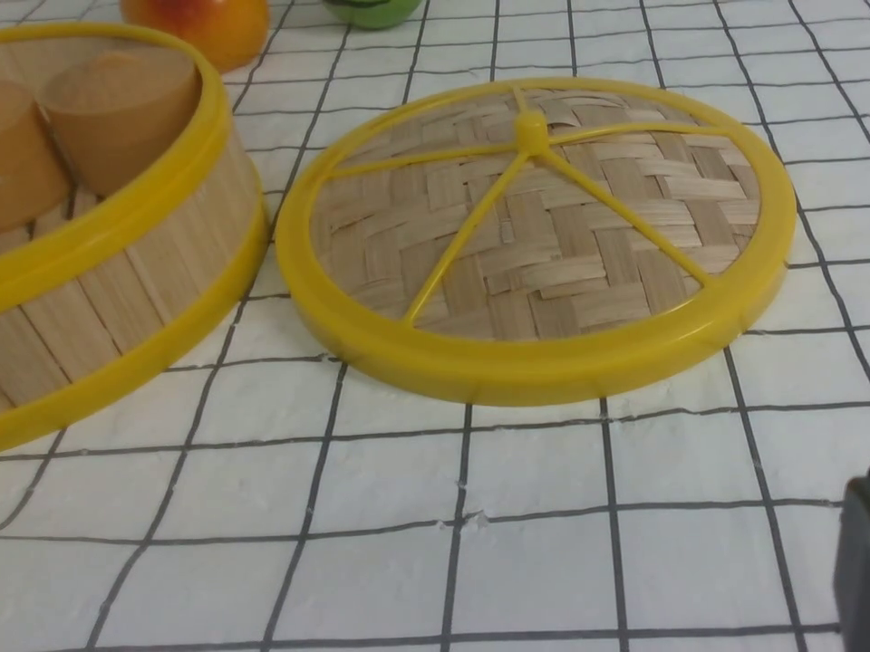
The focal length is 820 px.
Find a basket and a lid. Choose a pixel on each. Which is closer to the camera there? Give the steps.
Basket: at (112, 273), depth ≈ 28.7 cm
Lid: at (534, 232), depth ≈ 32.1 cm
Compare the depths: 28.7 < 32.1
Closer to the camera: basket
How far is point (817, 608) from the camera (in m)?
0.230
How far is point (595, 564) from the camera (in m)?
0.244
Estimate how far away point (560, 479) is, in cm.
26.7
